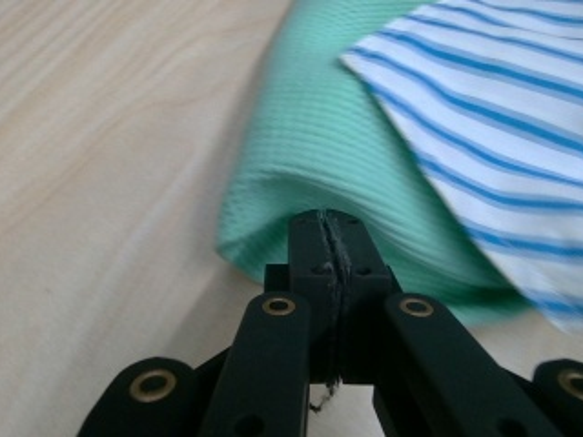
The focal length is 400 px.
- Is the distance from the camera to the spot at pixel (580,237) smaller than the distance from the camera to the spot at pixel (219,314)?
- Yes.
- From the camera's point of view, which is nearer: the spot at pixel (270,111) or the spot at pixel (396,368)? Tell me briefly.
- Pretty sure it's the spot at pixel (396,368).
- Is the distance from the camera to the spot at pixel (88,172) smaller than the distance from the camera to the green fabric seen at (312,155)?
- No.
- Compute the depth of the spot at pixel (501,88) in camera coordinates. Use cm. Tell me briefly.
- The spot at pixel (501,88) sits about 12 cm away.
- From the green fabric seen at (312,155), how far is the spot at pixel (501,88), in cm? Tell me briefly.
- That's roughly 6 cm.
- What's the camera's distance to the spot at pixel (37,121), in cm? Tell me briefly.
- 13 cm from the camera.
